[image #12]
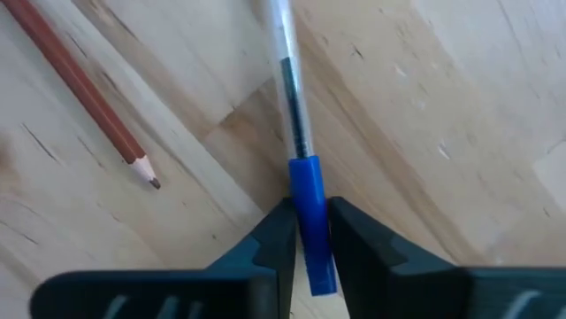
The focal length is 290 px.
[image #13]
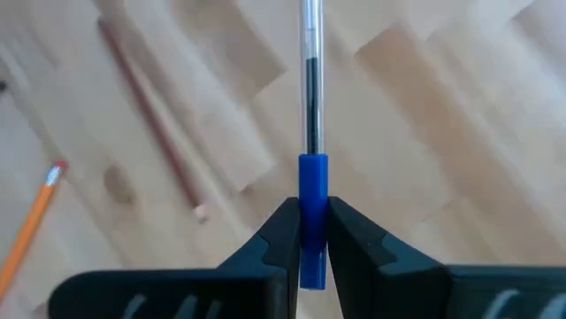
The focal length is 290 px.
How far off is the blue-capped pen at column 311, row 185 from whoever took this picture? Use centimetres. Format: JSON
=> {"result_cm": 9.6}
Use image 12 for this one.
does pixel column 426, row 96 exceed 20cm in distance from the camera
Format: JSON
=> {"result": false}
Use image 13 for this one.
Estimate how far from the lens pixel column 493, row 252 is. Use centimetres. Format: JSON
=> {"result_cm": 18.3}
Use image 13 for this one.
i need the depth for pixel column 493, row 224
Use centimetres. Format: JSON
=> {"result_cm": 18.4}
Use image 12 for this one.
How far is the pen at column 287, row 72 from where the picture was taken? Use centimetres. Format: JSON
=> {"result_cm": 9.6}
